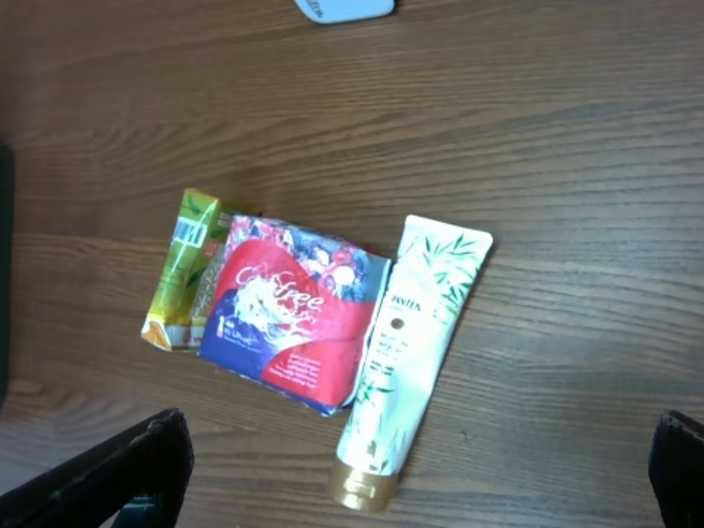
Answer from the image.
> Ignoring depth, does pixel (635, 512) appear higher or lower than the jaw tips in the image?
In the image, pixel (635, 512) appears lower than the jaw tips.
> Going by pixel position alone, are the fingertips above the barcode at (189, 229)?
No.
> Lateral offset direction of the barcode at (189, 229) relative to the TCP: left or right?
From what I can see, left.
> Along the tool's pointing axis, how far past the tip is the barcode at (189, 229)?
About 286 mm along the axis.
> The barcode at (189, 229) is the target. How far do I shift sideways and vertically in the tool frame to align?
Move 186 mm left and 64 mm down.
